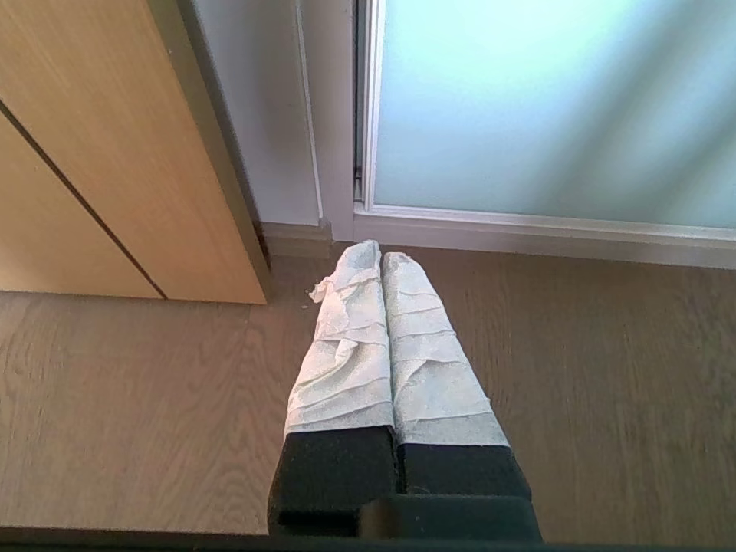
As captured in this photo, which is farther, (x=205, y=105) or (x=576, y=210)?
(x=576, y=210)

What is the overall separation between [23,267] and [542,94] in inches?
26.25

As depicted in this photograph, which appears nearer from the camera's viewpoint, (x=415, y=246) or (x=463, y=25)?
(x=463, y=25)

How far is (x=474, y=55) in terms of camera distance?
0.49 m

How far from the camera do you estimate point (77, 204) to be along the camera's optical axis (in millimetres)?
482

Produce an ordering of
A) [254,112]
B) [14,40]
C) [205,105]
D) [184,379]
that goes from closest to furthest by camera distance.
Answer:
[14,40]
[205,105]
[254,112]
[184,379]

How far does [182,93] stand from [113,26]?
0.06m

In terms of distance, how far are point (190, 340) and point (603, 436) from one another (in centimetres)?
58.6

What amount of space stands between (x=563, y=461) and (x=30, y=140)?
0.70 meters

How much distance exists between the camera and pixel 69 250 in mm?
571

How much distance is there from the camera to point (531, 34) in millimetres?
469

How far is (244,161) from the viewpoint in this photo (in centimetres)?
59.1

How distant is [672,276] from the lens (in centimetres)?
79.0

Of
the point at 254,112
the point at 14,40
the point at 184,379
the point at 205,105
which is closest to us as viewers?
the point at 14,40

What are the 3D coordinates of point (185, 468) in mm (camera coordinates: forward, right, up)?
(635, -243, -255)

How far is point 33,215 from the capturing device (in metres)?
0.51

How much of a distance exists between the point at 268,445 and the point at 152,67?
0.49 meters

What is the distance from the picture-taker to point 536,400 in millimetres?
696

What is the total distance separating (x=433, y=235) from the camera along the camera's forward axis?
771mm

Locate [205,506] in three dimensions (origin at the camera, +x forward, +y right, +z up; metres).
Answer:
(0.616, -0.209, -0.297)

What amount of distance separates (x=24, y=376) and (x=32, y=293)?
12.9 cm

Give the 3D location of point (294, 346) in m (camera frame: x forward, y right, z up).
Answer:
(0.712, -0.108, -0.103)

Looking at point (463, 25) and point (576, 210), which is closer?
point (463, 25)
